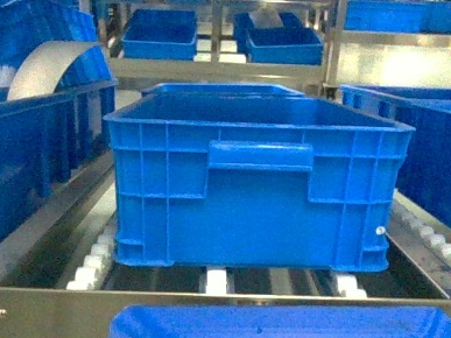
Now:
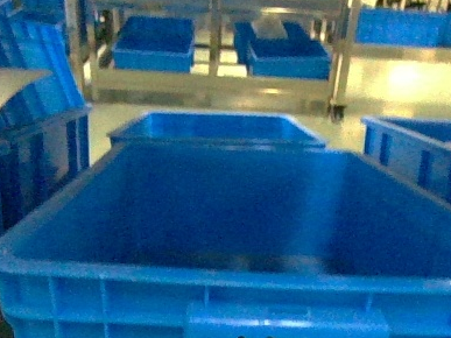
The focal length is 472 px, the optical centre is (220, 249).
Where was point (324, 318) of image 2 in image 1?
[280, 144]
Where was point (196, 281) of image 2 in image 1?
[214, 124]
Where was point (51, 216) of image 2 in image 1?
[127, 113]
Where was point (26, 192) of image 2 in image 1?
[76, 138]
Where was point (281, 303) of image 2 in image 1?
[258, 138]
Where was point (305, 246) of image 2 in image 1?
hidden
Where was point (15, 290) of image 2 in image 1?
[120, 134]
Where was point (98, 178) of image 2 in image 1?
[143, 107]
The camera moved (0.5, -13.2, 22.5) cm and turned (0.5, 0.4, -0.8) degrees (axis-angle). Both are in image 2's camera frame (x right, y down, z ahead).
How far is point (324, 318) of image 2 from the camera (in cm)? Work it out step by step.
Same point in image 1: (280, 144)
Lens distortion: small
With the camera's turn undone = (280, 144) rotated by (-0.5, -0.4, 0.8) degrees = (278, 149)
Parallax in y = 149 - 318 = -169 px
Pixels from centre = 149 - 249 = -100 px
Depth = (focal length · move down - pixels from centre · move ahead) / parallax = (472 · (-13.2) - (-100) · 22.5) / (-169) = (-6230.4 - (-2250)) / (-169) = -3980.4 / (-169) = 23.6 cm
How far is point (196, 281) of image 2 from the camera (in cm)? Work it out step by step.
Same point in image 1: (214, 124)
Lens distortion: small
With the camera's turn undone = (214, 124) rotated by (-0.5, -0.4, 0.8) degrees = (212, 128)
Parallax in y = 128 - 281 = -153 px
Pixels from centre = 128 - 249 = -121 px
Depth = (focal length · move down - pixels from centre · move ahead) / parallax = (472 · (-13.2) - (-121) · 22.5) / (-153) = (-6230.4 - (-2722.5)) / (-153) = -3507.9 / (-153) = 22.9 cm
